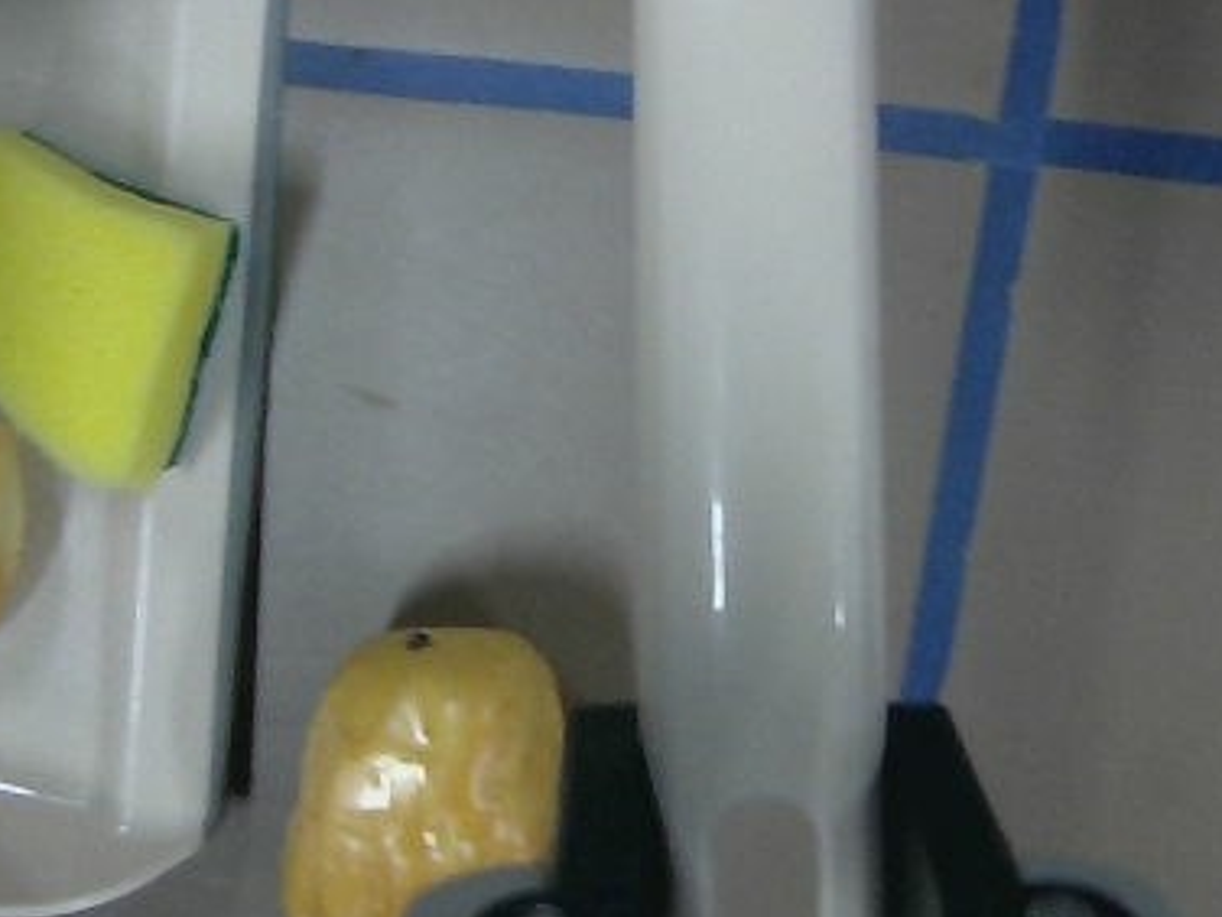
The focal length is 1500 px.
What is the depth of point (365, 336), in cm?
33.2
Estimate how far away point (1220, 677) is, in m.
0.328
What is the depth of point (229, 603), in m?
0.348
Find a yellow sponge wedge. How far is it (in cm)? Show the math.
Position in the image: (60, 284)
Edge pixels: (10, 415), (109, 184)
Size in pixels = √((109 − 10)² + (415 − 184)²) = 251 px
True size ≈ 5.5 cm
Depth = focal length × true size ÷ size in pixels = 1500 × 5.5 ÷ 251 = 32.9 cm
